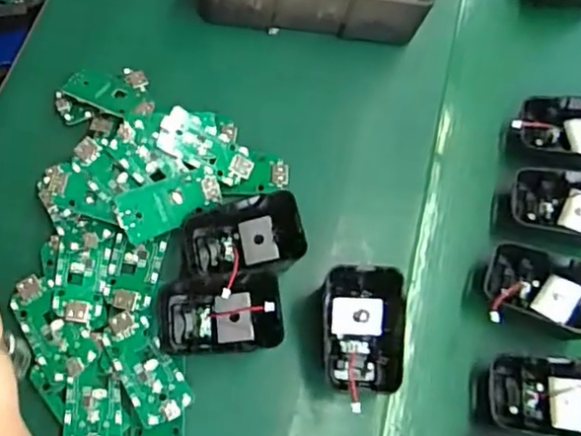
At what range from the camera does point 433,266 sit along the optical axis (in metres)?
0.426

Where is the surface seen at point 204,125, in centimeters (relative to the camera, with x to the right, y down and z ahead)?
(-5.8, -6.1, 40.0)

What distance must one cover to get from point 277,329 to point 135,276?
9.3cm

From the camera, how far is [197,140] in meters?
0.392

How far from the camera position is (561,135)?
0.466 metres

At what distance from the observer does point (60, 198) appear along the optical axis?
35.8cm

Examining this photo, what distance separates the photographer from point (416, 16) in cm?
45.0

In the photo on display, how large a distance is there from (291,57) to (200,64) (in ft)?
0.220

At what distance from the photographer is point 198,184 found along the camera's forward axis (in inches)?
14.89

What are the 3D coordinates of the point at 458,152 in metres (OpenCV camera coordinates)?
(0.111, -0.046, 0.461)

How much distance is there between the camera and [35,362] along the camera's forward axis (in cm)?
33.1

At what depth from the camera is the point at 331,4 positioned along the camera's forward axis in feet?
1.436

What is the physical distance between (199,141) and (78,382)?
0.543ft

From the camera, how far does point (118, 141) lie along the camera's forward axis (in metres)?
0.374

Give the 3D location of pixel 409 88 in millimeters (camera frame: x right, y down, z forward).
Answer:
(79, -92, 458)
